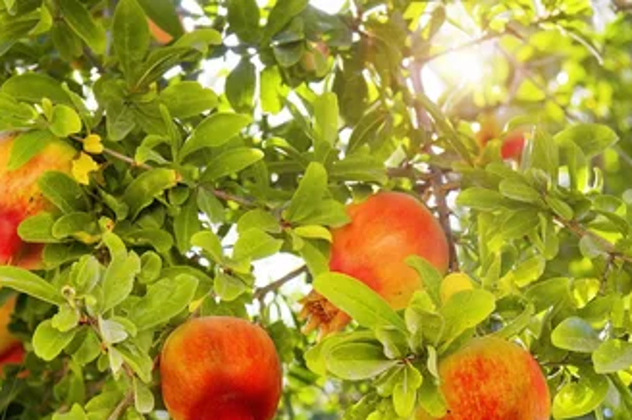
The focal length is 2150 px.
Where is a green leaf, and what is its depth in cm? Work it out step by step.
Pixel: (359, 301)
Opposite edges: (316, 278), (407, 330)
Size in pixels = √((407 − 316)² + (330 − 278)²) = 105 px
True size ≈ 6.0 cm
Distance from the camera = focal length × true size / size in pixels = 2150 × 6.0 / 105 = 122.9 cm
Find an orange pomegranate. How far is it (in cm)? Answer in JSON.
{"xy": [488, 415], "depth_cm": 124.9}
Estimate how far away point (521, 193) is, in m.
1.35
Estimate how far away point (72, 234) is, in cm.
133.8
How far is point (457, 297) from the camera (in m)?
1.24
